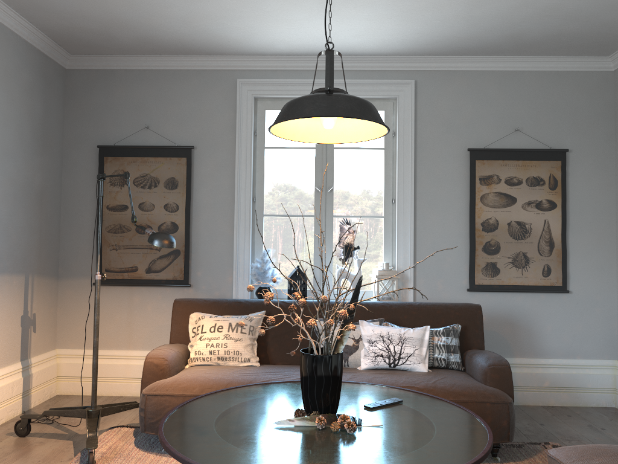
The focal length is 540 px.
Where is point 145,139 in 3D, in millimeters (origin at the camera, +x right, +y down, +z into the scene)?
(-1338, -731, 4388)

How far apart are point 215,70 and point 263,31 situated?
717 mm

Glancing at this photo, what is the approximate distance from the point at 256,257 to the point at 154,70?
1.75 m

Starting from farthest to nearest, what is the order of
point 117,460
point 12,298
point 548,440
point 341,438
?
point 12,298 → point 548,440 → point 117,460 → point 341,438

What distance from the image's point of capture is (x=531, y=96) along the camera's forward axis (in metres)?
4.31

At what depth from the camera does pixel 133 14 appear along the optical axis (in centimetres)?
358

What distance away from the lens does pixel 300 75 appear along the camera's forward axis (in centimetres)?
437

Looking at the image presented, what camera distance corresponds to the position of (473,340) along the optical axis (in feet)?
11.8

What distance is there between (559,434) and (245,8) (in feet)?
11.3

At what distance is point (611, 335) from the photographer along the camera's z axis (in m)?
4.20

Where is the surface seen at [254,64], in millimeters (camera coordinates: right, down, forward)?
(-445, -1330, 4358)

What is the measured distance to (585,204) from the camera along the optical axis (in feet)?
14.0

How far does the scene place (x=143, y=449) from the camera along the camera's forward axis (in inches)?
120

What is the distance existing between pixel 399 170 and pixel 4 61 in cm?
293

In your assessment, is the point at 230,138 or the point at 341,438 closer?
the point at 341,438

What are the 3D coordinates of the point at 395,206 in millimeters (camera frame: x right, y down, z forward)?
(701, -176, 4363)

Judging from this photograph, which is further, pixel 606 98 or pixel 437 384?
pixel 606 98

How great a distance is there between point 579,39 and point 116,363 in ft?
14.1

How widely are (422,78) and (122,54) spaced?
244 centimetres

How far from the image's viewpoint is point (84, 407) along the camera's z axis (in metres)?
3.28

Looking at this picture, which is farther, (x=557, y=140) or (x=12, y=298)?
(x=557, y=140)

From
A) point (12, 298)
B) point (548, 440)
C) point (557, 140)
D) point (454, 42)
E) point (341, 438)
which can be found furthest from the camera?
point (557, 140)

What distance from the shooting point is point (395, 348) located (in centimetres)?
331
